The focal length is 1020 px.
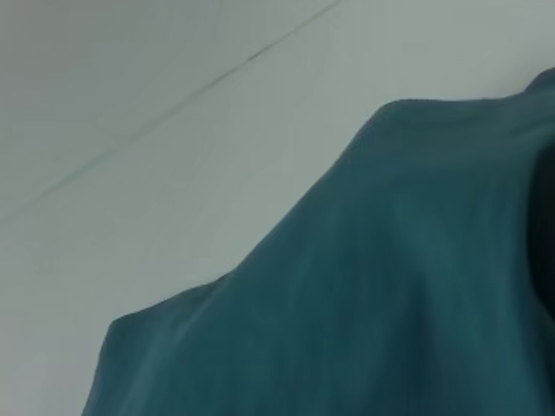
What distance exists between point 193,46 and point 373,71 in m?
0.171

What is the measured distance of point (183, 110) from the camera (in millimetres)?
546

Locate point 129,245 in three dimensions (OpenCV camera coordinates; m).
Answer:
(-0.077, 0.019, 0.529)

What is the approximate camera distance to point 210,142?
50.8cm

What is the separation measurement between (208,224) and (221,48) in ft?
0.371

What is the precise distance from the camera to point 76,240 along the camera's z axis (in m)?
0.583

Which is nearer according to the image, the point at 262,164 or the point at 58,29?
the point at 262,164

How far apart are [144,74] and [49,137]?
0.112 meters

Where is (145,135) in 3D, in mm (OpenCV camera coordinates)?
(-73, -40, 569)

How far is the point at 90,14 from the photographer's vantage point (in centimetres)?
72.2

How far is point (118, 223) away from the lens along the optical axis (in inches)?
21.66

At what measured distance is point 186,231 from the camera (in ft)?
1.604

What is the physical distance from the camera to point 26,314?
1.953ft

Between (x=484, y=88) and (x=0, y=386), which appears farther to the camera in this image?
(x=0, y=386)

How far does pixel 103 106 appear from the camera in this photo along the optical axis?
632 millimetres

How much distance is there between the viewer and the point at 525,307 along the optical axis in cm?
22.7

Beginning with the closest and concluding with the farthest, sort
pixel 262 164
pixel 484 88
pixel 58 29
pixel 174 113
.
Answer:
pixel 484 88 → pixel 262 164 → pixel 174 113 → pixel 58 29

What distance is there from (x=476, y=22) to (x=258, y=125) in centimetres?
12.8

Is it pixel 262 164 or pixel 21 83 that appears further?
pixel 21 83

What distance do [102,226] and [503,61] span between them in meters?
0.274

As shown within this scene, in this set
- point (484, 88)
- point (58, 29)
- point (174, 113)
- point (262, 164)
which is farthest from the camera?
point (58, 29)

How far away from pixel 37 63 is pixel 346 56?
388 millimetres

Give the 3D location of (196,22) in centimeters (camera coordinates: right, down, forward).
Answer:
(-4.6, -10.5, 57.8)
